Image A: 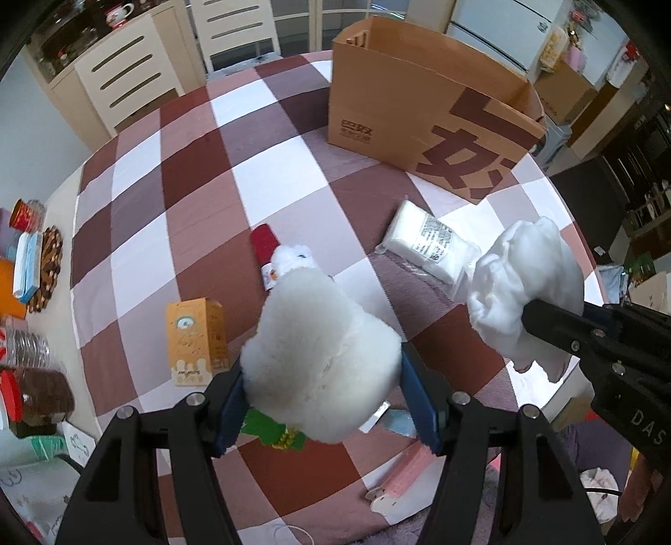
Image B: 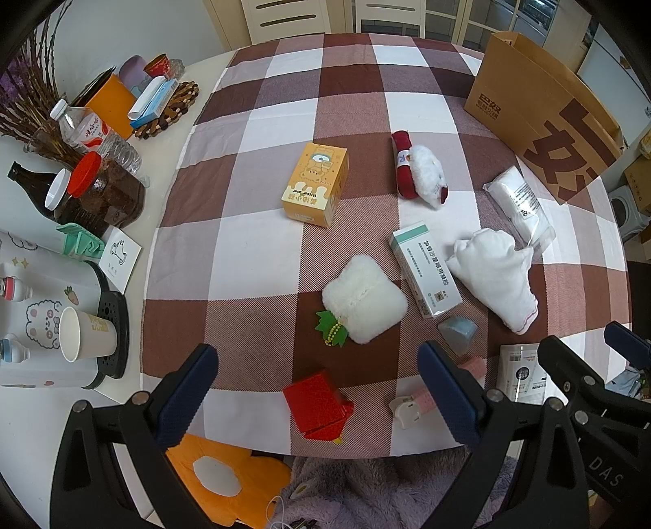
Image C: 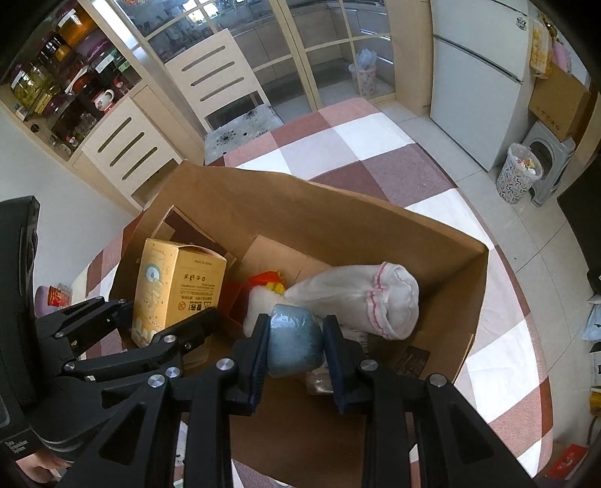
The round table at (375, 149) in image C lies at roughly 32 centimetres from the camera.
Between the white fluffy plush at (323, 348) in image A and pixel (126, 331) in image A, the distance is 30 centimetres.
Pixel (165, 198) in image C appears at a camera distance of 17 centimetres.
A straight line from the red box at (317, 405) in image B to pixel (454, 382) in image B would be 14 centimetres long.
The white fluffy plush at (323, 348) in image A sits 10 centimetres from the camera.
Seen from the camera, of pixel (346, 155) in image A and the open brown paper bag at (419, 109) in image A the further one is pixel (346, 155) in image A.
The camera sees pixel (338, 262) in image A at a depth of 28 centimetres.
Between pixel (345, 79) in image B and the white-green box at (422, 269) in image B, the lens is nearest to the white-green box at (422, 269) in image B.
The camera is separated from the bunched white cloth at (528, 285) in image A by 10 centimetres.
